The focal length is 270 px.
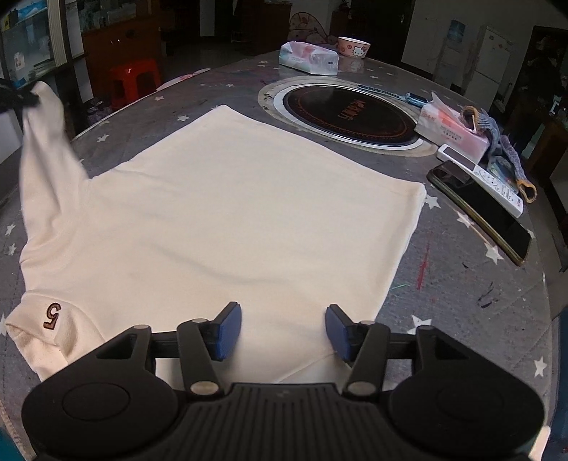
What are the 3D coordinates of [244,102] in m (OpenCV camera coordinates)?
(-0.060, -0.201, 0.381)

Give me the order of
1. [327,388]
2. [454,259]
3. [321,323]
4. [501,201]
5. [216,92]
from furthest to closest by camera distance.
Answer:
[216,92]
[501,201]
[454,259]
[321,323]
[327,388]

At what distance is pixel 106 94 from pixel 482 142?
2.002m

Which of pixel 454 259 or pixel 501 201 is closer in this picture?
pixel 454 259

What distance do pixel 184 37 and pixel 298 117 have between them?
15.394 feet

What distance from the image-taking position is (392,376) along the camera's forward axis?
135 mm

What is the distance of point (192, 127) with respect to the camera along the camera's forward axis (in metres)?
0.298

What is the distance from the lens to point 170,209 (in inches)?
8.37

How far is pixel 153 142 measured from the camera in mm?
292

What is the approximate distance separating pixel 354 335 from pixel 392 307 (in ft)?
0.330

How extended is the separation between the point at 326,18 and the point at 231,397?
440.3 cm

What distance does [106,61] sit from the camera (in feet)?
4.223

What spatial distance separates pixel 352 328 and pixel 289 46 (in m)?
0.635

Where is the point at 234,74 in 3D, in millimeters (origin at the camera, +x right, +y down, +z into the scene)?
(-104, -332, 489)

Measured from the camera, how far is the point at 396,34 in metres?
3.178

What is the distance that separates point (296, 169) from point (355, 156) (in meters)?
0.086

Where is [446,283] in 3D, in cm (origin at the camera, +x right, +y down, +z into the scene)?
(13.8, 4.3, 19.3)

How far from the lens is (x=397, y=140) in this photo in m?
0.351

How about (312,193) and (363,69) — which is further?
(363,69)

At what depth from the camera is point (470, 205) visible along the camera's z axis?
0.253 metres

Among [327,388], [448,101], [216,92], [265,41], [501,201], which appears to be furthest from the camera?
[265,41]

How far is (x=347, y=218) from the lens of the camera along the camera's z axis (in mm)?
222

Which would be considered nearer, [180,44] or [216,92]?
[216,92]
